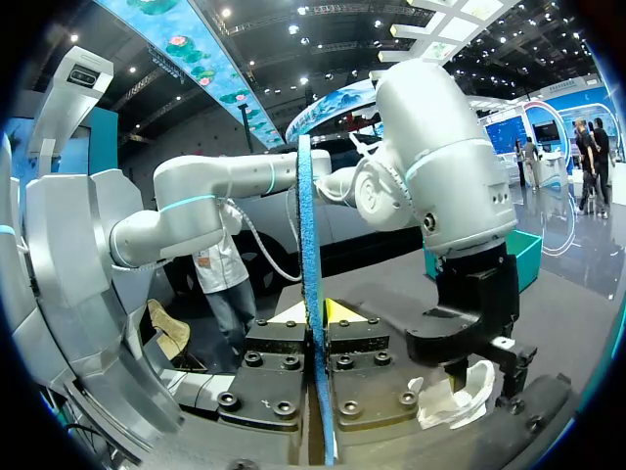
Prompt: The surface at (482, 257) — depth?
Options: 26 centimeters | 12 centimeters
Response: 12 centimeters

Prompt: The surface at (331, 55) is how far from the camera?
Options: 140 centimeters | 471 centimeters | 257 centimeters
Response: 471 centimeters

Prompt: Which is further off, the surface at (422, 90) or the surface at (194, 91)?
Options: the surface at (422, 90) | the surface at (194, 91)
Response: the surface at (194, 91)

